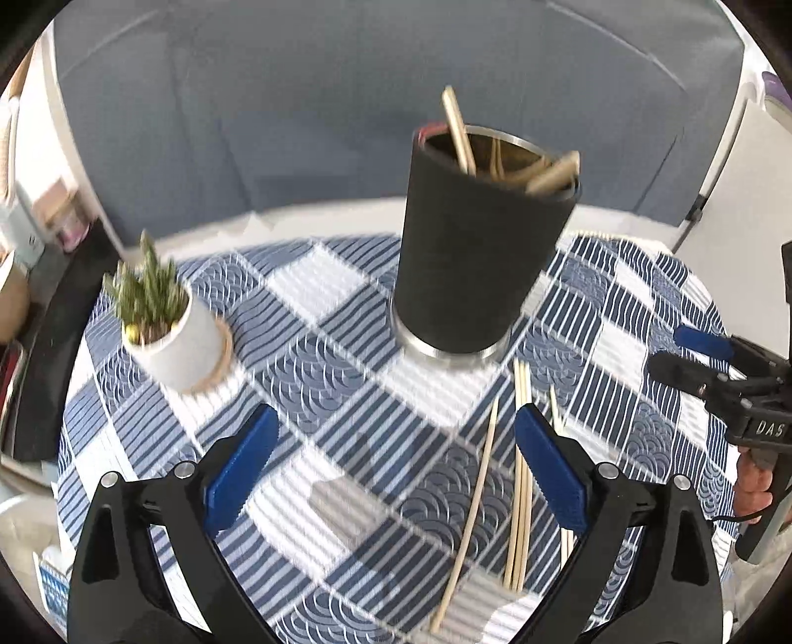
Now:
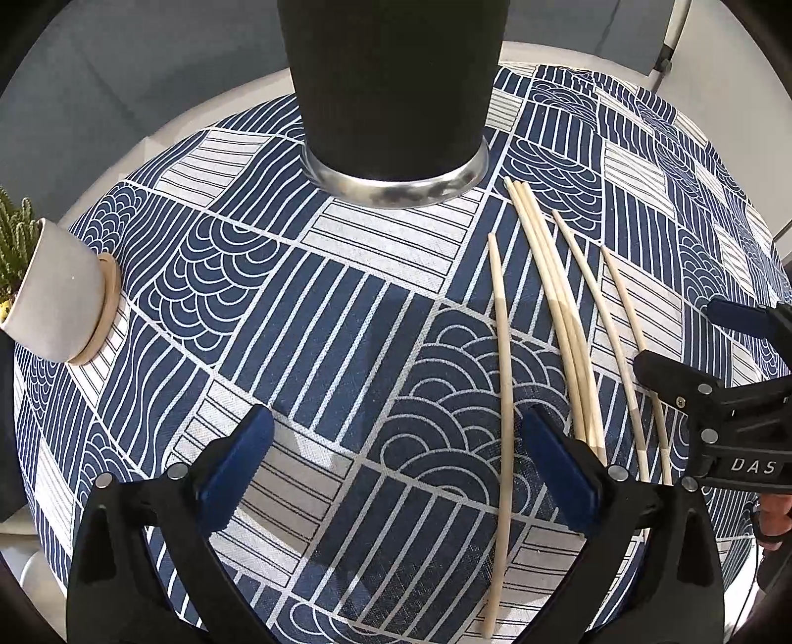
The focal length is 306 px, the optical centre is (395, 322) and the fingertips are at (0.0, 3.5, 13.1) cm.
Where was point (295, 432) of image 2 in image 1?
[357, 488]
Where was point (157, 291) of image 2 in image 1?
[269, 370]
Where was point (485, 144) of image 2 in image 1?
[509, 329]
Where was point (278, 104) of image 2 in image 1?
[373, 244]
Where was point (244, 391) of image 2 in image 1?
[329, 460]
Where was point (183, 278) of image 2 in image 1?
[292, 369]
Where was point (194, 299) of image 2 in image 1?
[300, 387]
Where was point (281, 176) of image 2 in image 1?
[371, 319]
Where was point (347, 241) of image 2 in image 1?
[407, 386]
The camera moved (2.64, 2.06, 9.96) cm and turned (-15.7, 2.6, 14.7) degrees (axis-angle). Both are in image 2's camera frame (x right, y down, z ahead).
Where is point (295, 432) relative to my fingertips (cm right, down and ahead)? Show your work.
Match in image 1: (357, 488)
Lens distortion: too large to triangulate
Estimated depth ~ 11.2 cm
Right of the camera ~ -4.0 cm
Down from the camera ~ 4.4 cm
From the fingertips = (right, down, depth) - fingertips = (-4.0, 4.4, 11.2) - (0.0, 3.5, 13.1) = (-4.0, 0.9, -1.9) cm
Between the fingers? maybe
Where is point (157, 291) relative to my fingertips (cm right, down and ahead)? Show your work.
Match in image 1: (269, 370)
Lens distortion: too large to triangulate
Estimated depth ~ 13.5 cm
Right of the camera ~ -13.6 cm
Down from the camera ~ -1.8 cm
From the fingertips = (right, down, depth) - fingertips = (-13.6, -1.8, 13.5) - (0.0, 3.5, 13.1) = (-13.6, -5.3, 0.4) cm
Between the fingers? no
